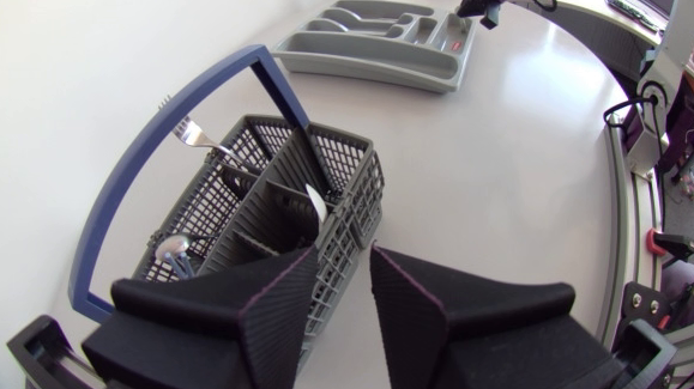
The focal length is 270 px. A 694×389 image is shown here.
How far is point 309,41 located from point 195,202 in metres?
0.42

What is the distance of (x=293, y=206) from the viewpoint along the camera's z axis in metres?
0.23

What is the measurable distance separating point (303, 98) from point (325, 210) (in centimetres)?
30.7

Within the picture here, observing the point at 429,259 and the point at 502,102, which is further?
the point at 502,102

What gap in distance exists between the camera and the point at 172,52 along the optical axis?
0.50 meters

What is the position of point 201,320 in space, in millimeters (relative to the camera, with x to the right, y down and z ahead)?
(-24, 21, 37)

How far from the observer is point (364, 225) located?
255mm

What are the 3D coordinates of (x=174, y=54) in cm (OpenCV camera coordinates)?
(-43.0, -34.4, 50.9)

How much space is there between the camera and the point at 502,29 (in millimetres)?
472

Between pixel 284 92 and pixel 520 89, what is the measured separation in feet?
1.29

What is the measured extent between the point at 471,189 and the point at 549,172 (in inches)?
4.69

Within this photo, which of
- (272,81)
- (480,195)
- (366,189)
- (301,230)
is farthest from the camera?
(480,195)

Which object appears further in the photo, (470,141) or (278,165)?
(470,141)

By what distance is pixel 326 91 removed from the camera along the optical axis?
1.463 feet

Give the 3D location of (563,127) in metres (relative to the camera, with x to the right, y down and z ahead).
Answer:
(0.333, -0.097, 0.308)

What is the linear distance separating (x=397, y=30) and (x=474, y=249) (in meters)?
0.42

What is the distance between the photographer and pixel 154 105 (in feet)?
1.70

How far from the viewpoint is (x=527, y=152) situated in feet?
0.99

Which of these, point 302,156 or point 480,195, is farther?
point 480,195

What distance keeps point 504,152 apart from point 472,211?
102 millimetres

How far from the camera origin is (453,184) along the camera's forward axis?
305 mm

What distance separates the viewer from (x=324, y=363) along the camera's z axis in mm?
232

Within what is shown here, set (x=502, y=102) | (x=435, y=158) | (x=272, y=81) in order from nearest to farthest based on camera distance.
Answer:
(x=272, y=81) → (x=435, y=158) → (x=502, y=102)
